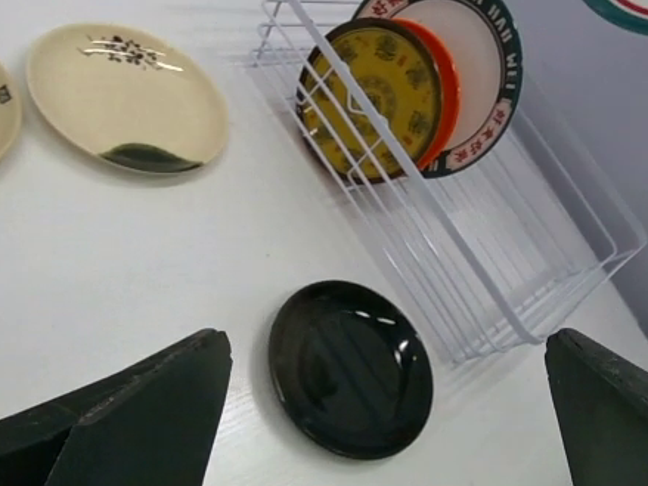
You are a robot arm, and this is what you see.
If the orange plate at (440,53) were nudged toward the picture's centre line, which way would it travel, right or left?
(a) left
(b) right
a
Suppose the orange plate at (440,53) and a cup placed at the exact middle of the image trade positions. Which way does the cup travel, left or right?
(a) right
(b) left
a
